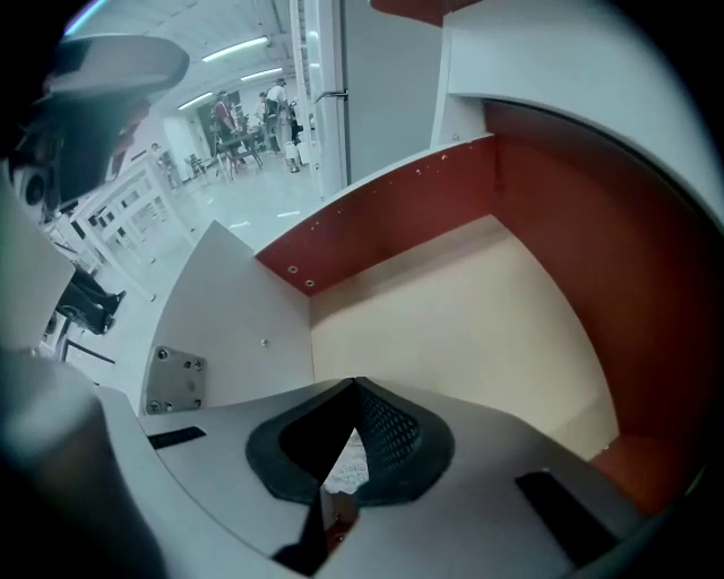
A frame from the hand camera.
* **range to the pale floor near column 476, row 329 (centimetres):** 13.0
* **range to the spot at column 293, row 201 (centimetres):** 136.9
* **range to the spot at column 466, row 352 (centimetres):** 12.7
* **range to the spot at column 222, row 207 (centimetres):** 150.5
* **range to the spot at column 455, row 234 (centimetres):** 17.4
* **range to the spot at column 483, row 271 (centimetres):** 14.5
